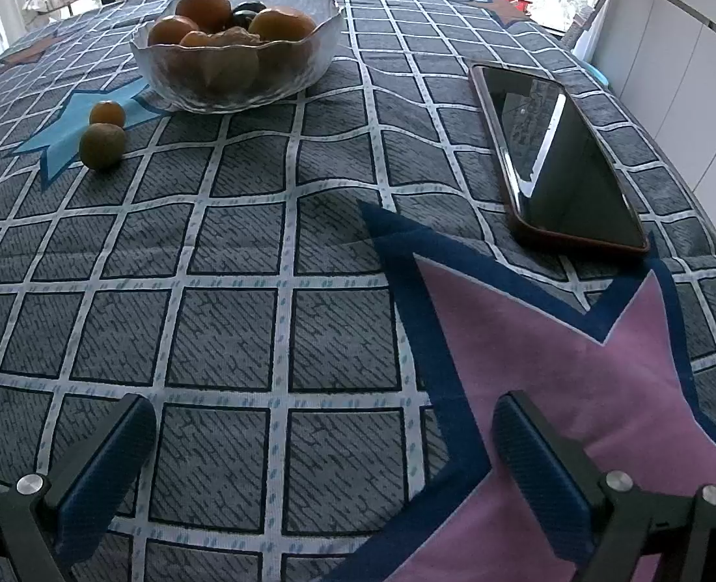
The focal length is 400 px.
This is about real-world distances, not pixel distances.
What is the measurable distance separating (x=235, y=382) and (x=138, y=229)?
82 millimetres

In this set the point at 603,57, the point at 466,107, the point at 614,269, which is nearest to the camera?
the point at 614,269

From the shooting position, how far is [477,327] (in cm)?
12.7

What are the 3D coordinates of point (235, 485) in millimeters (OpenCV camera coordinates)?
(-33, 54, 98)

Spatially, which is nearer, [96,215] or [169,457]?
[169,457]

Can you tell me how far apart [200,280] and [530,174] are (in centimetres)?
15.2

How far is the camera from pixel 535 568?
3.40 inches

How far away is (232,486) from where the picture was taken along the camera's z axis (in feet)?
0.319

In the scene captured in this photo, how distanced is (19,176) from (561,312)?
11.07 inches

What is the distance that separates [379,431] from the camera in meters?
0.110

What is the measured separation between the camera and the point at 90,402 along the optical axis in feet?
0.345

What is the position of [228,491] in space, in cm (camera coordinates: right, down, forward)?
(-3.5, 5.6, 9.6)

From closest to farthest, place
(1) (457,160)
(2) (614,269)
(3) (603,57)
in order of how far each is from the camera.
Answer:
1. (2) (614,269)
2. (1) (457,160)
3. (3) (603,57)

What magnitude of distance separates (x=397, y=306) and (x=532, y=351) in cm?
4.8

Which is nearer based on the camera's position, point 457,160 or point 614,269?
point 614,269

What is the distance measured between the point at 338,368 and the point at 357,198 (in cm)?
6.5

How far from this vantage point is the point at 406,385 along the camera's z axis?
11.9 centimetres

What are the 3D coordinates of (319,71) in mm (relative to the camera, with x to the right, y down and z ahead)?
(-19, -123, 201)

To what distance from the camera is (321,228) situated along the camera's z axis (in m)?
0.150

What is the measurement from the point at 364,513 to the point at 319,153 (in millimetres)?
145

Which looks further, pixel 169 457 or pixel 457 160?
pixel 457 160

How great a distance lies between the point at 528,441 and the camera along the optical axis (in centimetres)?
8.9

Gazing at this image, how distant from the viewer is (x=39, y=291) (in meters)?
0.126
